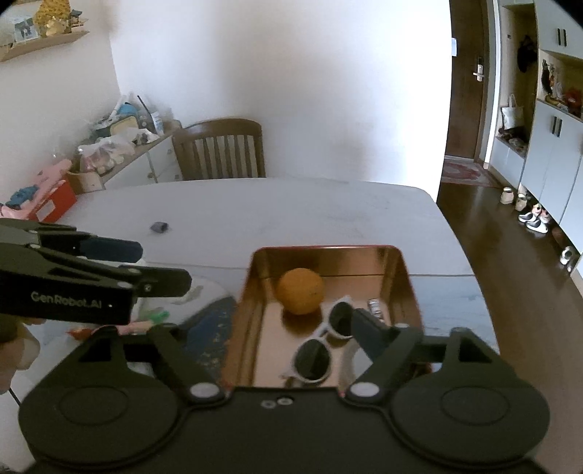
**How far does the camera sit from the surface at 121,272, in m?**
Close to 0.116 m.

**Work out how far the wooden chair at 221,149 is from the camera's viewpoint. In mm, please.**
Its depth is about 1209 mm.

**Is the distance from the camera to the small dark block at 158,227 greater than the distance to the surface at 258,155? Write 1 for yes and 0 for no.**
0

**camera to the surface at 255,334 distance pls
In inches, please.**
It's 12.1 in away.

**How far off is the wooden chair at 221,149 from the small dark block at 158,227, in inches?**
They're about 32.8 in apart.

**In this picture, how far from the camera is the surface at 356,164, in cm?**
About 120.7 cm from the camera.

